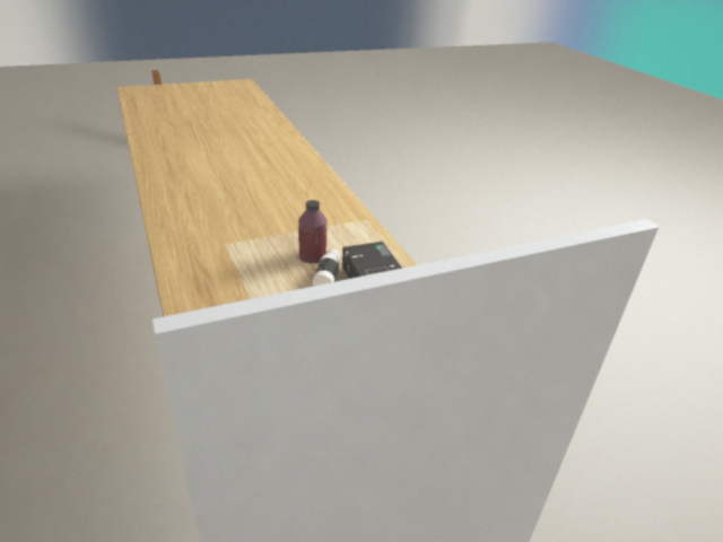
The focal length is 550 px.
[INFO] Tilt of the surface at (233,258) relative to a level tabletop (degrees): 1
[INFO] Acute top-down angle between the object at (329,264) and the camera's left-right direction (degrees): 82
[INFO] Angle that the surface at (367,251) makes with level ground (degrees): 0
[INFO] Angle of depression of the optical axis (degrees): 34
